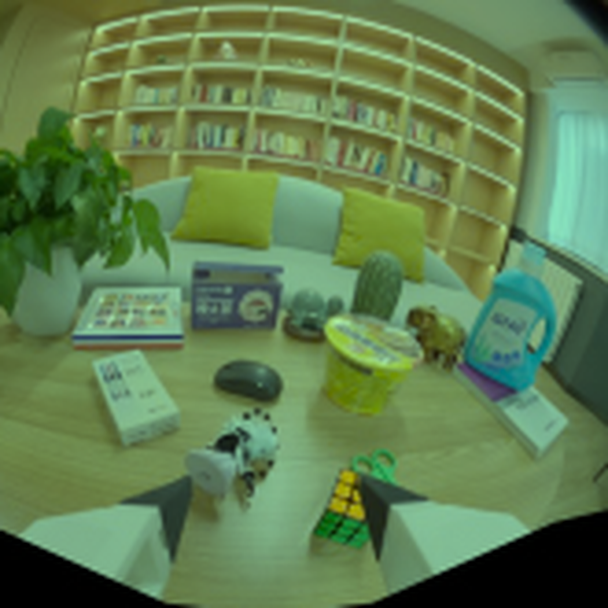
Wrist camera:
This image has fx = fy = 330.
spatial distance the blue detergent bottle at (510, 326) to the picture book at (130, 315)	70 centimeters
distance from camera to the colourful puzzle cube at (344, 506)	24 centimeters
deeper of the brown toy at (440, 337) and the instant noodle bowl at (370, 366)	the brown toy
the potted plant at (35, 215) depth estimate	32 centimeters
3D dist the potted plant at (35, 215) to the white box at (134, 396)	30 centimeters
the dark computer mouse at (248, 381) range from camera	42 centimeters
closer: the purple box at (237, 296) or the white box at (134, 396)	the white box
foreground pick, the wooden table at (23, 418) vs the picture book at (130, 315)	the wooden table
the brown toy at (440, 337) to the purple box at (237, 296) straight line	39 centimeters
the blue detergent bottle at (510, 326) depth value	52 centimeters
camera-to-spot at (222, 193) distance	129 centimeters
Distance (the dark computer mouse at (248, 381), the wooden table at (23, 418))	32 centimeters
